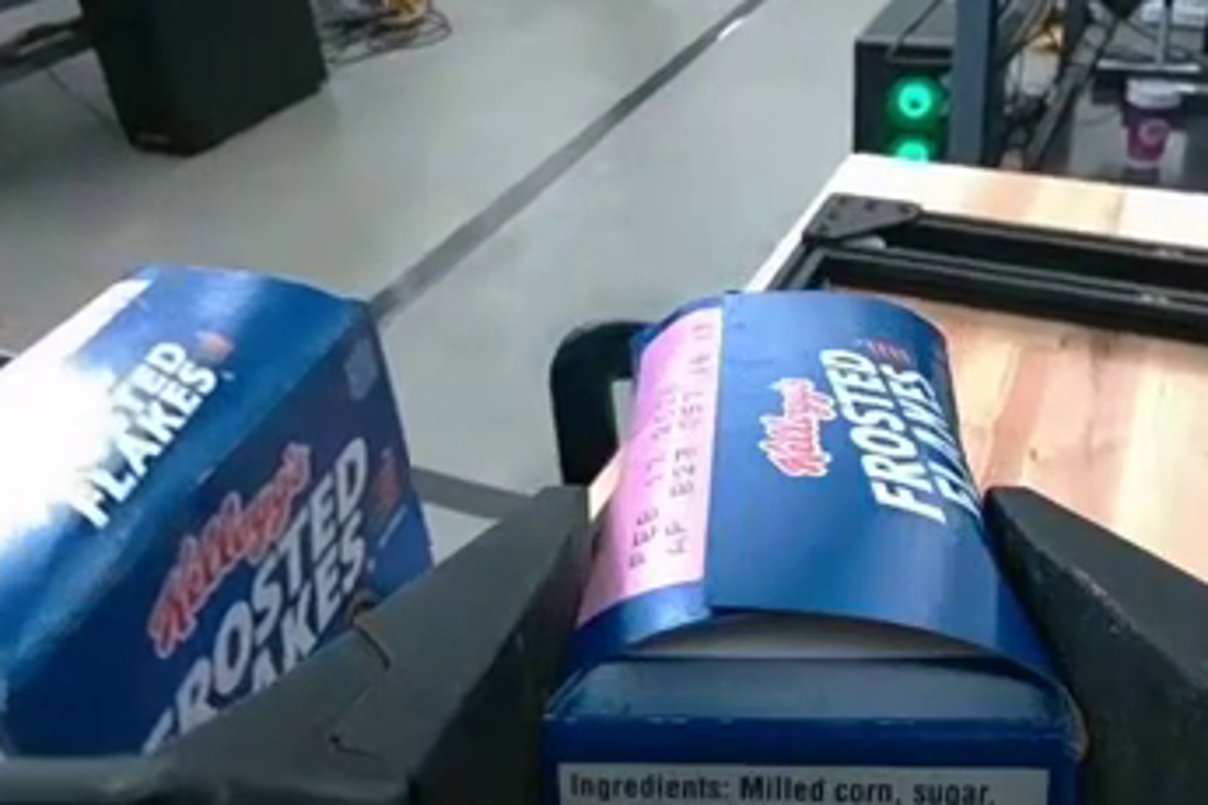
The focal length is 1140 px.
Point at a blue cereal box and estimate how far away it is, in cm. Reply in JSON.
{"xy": [796, 530], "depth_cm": 9.1}
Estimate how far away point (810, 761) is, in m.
0.08
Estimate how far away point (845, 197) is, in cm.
73.7
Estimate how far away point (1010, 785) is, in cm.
8.2
